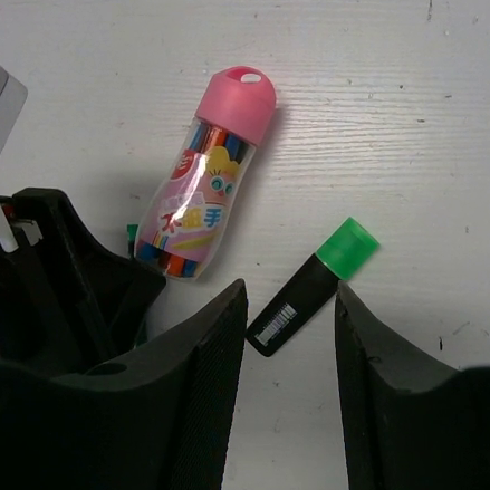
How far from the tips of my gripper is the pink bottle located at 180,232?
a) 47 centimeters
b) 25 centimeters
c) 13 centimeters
c
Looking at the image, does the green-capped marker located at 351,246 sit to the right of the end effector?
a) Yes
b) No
a
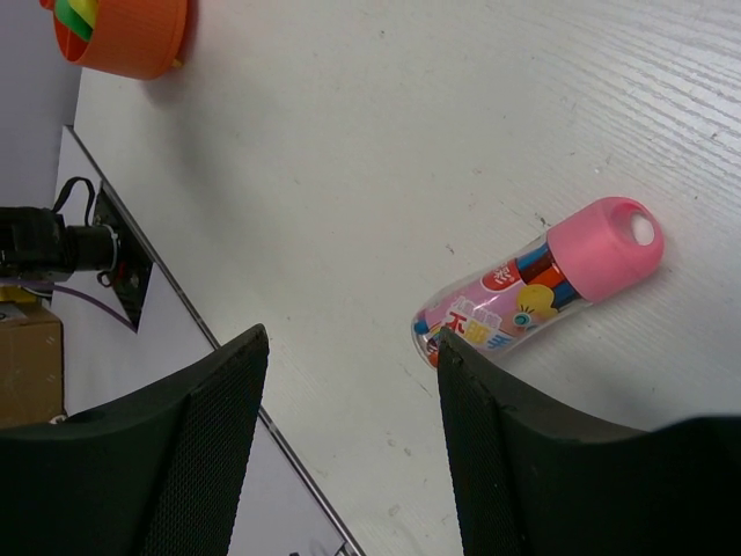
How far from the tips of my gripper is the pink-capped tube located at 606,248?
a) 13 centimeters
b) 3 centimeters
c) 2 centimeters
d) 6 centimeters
a
